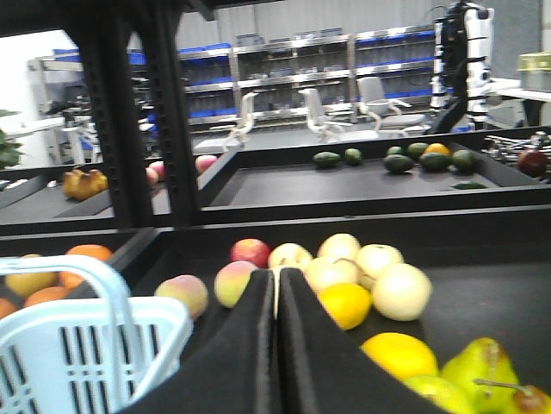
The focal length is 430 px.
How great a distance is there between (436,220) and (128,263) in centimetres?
57.5

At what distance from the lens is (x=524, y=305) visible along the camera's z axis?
62.0 cm

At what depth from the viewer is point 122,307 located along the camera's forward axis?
308 mm

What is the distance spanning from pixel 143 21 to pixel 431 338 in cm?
70.7

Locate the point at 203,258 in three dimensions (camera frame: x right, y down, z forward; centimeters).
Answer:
(-14.5, 13.2, 88.8)

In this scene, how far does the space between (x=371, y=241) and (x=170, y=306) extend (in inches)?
20.01

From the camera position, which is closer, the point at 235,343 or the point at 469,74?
the point at 235,343

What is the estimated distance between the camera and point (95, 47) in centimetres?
84.0

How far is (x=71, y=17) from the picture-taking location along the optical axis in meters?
0.798

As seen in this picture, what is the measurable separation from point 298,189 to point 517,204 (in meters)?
0.593

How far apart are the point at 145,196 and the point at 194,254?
0.625 feet

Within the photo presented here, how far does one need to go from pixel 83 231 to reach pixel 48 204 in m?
0.625

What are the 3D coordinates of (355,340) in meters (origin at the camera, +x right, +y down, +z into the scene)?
(0.112, 0.198, 0.581)

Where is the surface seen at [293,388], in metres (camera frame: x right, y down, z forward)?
(0.003, 0.034, 0.075)

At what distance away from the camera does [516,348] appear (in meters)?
0.533

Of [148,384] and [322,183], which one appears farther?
[322,183]

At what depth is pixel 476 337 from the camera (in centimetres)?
56.0

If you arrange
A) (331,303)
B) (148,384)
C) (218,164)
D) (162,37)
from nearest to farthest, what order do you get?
(148,384) < (331,303) < (162,37) < (218,164)

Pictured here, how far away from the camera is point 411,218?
0.819 m

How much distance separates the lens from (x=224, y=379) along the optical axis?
67 mm

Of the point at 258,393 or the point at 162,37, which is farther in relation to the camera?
the point at 162,37

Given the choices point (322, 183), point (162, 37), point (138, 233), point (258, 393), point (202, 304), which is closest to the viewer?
point (258, 393)

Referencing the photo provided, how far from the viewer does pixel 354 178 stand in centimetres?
135.5
